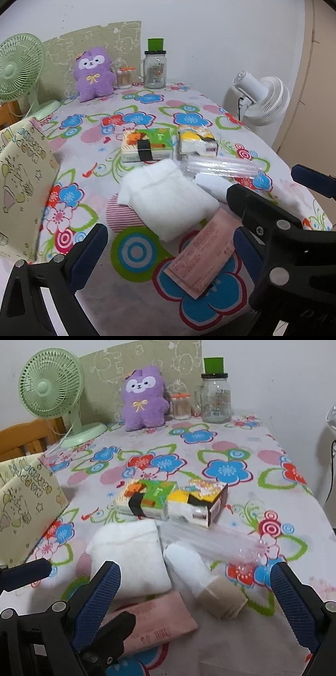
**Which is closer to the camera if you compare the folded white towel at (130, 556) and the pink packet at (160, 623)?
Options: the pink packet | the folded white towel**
the pink packet

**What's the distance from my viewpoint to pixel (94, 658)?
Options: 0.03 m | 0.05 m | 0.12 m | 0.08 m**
0.08 m

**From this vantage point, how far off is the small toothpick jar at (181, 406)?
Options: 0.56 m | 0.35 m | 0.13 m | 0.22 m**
0.56 m

